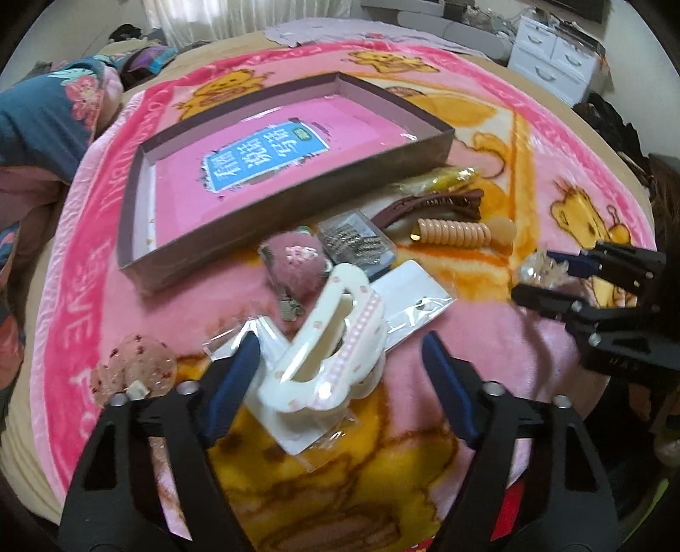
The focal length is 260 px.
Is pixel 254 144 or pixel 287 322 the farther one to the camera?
pixel 254 144

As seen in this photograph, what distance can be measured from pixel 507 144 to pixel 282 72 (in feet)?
1.44

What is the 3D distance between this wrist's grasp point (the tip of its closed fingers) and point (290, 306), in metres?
0.04

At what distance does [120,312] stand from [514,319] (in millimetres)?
300

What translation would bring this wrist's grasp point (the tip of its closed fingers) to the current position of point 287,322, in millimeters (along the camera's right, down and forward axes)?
(-31, -4, 23)

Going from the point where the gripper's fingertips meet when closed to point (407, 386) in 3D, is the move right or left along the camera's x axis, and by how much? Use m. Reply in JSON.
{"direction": "right", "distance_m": 0.037}

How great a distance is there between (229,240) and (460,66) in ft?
2.37

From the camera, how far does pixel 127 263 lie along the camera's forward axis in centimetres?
13.4

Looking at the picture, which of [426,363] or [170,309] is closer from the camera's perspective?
[426,363]

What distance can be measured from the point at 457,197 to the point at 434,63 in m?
0.57

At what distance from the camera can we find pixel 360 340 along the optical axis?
106mm

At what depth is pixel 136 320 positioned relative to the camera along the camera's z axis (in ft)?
0.51

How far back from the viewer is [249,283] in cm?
16.8

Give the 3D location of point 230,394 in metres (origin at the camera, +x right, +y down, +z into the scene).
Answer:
(-0.038, 0.044, 0.079)

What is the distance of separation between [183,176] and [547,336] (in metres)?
0.37

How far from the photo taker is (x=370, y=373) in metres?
0.11

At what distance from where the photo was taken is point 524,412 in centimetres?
6.0

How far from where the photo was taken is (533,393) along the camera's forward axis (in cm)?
12.4

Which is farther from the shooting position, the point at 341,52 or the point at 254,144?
the point at 341,52

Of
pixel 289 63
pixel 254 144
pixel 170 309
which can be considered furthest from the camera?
pixel 289 63

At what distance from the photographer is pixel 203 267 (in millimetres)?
174

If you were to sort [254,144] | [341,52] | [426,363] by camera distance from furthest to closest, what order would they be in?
[341,52], [254,144], [426,363]

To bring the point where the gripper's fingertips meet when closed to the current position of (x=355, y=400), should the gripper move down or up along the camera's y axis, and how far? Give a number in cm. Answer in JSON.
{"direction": "down", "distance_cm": 3.3}

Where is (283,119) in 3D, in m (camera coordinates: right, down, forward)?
(-0.071, -0.192, 0.288)

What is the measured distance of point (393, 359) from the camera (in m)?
0.14

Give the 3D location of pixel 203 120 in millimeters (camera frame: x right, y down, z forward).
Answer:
(-178, -197, 270)

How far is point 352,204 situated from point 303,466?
0.18 meters
